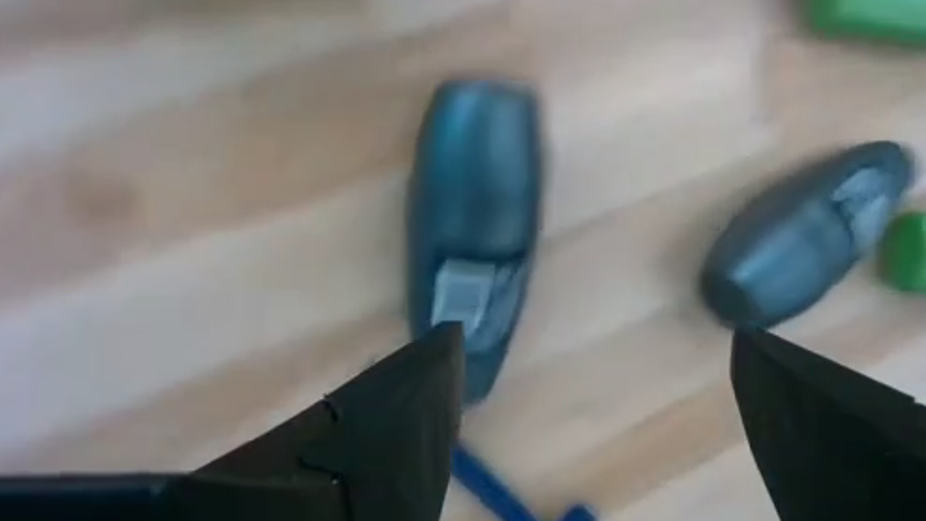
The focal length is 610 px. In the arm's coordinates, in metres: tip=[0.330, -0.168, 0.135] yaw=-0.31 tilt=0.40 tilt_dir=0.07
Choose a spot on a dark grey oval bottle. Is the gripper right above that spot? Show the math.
Dark grey oval bottle: at (471, 222)
Going straight down, the gripper lands at: (475, 252)
Offset right in the picture ≈ -0.002 m
Offset up in the picture ≈ 0.009 m
Picture right, in the arm's axes = (cos(yaw), sin(yaw)) = (cos(-0.31), sin(-0.31)) = (0.952, -0.305)
Picture up, in the arm's axes = (-sin(yaw), cos(yaw)) = (0.305, 0.952)
Move = offset right · picture right + offset up · picture up = -0.002 · (0.952, -0.305) + 0.009 · (0.305, 0.952) = (0.001, 0.009) m
Goal = tip + move = (0.330, -0.168) + (0.001, 0.009) = (0.331, -0.159) m
Distance to move = √(0.001² + 0.009²) = 0.009 m
Lined up (within 0.02 m)? 0.009 < 0.02, so yes
